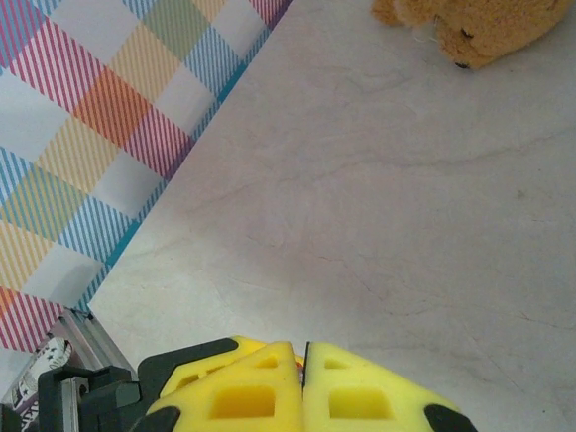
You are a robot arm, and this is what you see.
A string stretched from the spot at pixel [468, 190] to the spot at pixel [510, 378] would measure 0.160 m.
Comparing the spot at pixel [290, 359] and the spot at pixel [126, 316], the smaller distance from the camera belongs to the spot at pixel [290, 359].
The vector from the spot at pixel [160, 311] to the spot at pixel [290, 359] has a length of 0.464 m.
The spot at pixel [439, 123] and the spot at pixel [254, 28] sit about 0.464 m from each other.
Measured from the camera, the spot at pixel [510, 378] is 0.268 m away.
The range from the camera to the spot at pixel [468, 190] is 0.350 m.
The distance from the camera to the spot at pixel [160, 311] is 0.503 m.
